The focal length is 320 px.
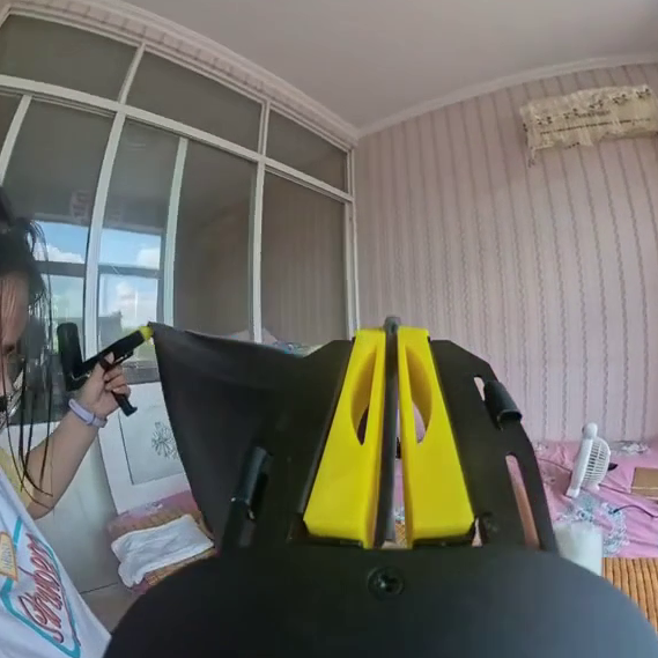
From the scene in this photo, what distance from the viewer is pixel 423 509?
0.058 m

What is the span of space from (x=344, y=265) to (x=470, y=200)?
3.382ft

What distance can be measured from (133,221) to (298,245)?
1.058m

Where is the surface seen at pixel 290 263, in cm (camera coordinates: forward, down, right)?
(207.6, -42.0, -25.2)

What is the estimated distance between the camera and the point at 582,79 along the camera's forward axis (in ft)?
4.086

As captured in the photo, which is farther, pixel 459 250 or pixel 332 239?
pixel 332 239

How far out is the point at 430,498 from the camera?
0.195 ft

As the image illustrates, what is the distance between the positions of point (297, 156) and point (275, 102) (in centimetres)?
39.8

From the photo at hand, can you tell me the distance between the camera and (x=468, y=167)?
182.6 cm

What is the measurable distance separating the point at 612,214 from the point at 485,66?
4.022 ft

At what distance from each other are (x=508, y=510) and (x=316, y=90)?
2.427m

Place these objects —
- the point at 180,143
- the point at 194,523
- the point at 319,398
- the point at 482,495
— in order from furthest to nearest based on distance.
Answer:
1. the point at 180,143
2. the point at 194,523
3. the point at 319,398
4. the point at 482,495

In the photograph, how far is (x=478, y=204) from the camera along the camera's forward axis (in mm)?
1802

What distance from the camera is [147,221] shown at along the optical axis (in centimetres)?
139.6

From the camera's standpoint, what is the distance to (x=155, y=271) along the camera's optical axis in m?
1.437

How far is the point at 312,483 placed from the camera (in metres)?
0.067

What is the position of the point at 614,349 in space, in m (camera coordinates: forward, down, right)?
(1.307, 0.118, 1.533)

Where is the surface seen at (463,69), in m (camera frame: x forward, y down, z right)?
(1.554, -1.666, 0.778)

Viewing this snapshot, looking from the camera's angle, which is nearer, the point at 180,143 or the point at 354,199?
the point at 180,143

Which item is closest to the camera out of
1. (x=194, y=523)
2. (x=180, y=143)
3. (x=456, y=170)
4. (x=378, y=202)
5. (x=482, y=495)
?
(x=482, y=495)

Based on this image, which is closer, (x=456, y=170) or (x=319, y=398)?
(x=319, y=398)

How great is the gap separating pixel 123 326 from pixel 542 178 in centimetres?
234.9

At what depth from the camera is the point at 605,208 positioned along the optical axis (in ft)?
4.222
